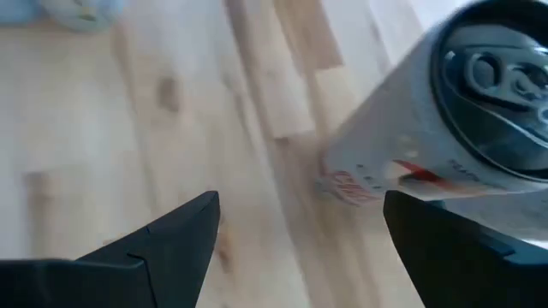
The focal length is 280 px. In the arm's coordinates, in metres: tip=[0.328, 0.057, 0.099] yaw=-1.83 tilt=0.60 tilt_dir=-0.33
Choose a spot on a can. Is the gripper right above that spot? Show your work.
Can: pixel (442, 139)
Spot straight below the gripper: (286, 211)
Gap right in the image ~ 0.031 m
Gap up in the image ~ 0.015 m
Image right, in the arm's axes = (cos(yaw), sin(yaw)) = (cos(-1.83), sin(-1.83)) = (-0.256, -0.967)
Image up, in the arm's axes = (-sin(yaw), cos(yaw)) = (0.967, -0.256)
Move = gap right * image right + gap up * image up = 0.031 * (-0.256, -0.967) + 0.015 * (0.967, -0.256) = (0.007, -0.034) m
Goal = tip + move = (0.328, 0.057) + (0.007, -0.034) = (0.335, 0.023) m
Length of the move = sqrt(0.007**2 + (-0.034)**2) = 0.035 m
Lined up (within 0.02 m)? 0.035 >= 0.02, so no
